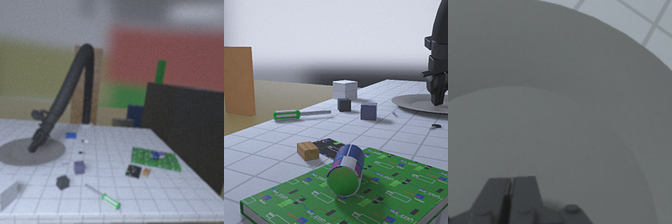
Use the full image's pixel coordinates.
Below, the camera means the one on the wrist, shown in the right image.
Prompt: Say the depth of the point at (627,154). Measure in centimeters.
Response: 17.2 centimetres

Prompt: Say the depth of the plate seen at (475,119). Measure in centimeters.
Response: 15.1 centimetres

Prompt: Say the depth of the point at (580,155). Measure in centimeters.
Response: 16.3 centimetres

